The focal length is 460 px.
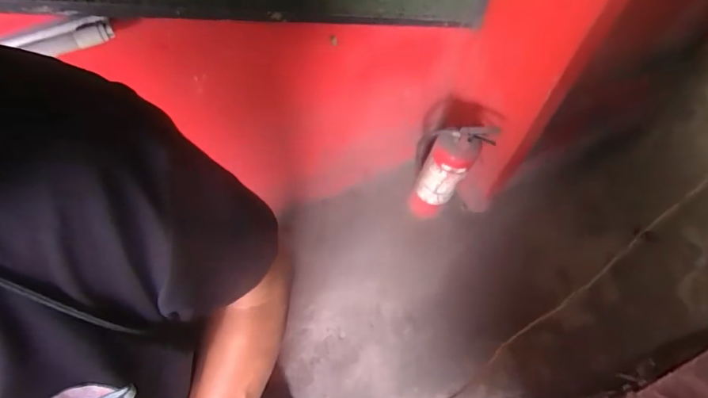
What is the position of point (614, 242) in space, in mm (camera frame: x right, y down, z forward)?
(841, 139, 1472)

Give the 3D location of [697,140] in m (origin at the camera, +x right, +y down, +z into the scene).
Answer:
(1.289, -0.219, 1.710)

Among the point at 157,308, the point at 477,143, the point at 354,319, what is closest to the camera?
the point at 157,308

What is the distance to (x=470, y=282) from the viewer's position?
4.871 feet

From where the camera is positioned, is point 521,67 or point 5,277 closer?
point 5,277

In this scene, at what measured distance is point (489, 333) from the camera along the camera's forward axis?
1.412 m

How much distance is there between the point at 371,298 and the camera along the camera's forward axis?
5.094ft

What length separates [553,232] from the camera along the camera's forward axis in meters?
1.543

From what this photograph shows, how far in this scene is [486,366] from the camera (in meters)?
1.376

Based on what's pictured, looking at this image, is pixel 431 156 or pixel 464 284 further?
pixel 464 284

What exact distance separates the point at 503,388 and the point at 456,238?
486mm

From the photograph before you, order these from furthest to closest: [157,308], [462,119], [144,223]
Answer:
[462,119]
[157,308]
[144,223]

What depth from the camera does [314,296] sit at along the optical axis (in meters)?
1.589

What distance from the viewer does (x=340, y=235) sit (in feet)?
5.319

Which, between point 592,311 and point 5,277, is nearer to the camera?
point 5,277

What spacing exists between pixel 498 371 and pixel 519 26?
1.007 meters

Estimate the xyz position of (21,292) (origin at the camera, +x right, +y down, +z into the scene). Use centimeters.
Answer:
(-14.2, 4.0, 19.5)

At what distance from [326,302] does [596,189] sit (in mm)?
1042

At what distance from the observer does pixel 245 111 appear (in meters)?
1.344

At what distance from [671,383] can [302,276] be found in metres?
1.130

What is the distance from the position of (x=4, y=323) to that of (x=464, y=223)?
1.510 metres

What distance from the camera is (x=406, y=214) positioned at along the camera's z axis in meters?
1.592

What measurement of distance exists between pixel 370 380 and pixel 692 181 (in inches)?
51.39
